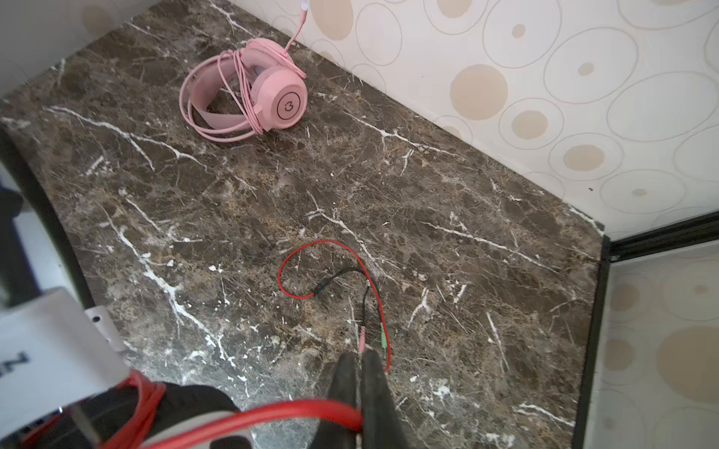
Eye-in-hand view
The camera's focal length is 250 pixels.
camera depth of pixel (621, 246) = 53.1 centimeters
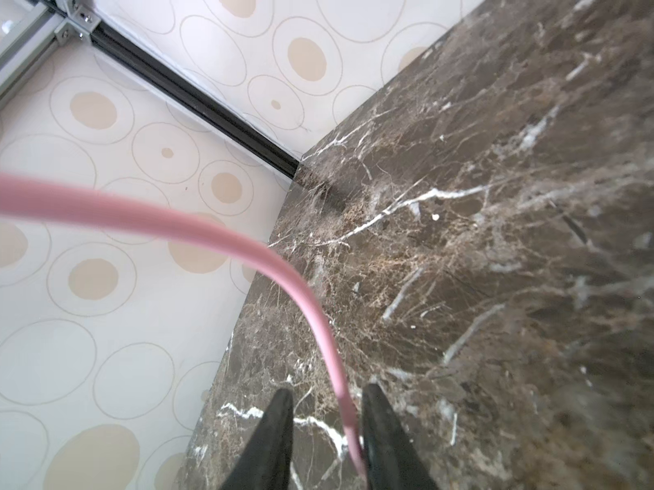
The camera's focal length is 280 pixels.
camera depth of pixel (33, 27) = 39.2 centimeters
